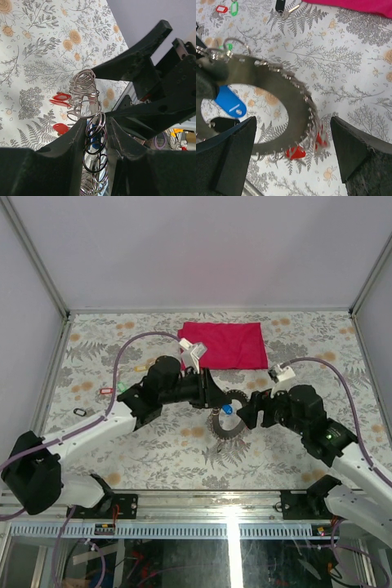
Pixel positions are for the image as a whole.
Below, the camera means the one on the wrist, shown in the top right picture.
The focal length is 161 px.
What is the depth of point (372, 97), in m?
0.285
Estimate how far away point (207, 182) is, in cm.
6.8
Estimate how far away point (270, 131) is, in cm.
34.3
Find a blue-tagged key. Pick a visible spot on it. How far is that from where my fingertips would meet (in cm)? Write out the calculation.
Where the fingertips would meet: pixel (294, 119), depth ≈ 14.9 cm
Blue-tagged key: pixel (230, 104), depth ≈ 14.3 cm
Ahead = object depth − fingertip depth = 14.3 − 14.9 = -0.6 cm
Right of the fingertips ≈ -5.7 cm
Down from the fingertips ≈ -1.5 cm
Straight-line distance = √(ahead² + right² + down²) = √((-0.6)² + (-5.7)² + (-1.5)²) = 5.9 cm
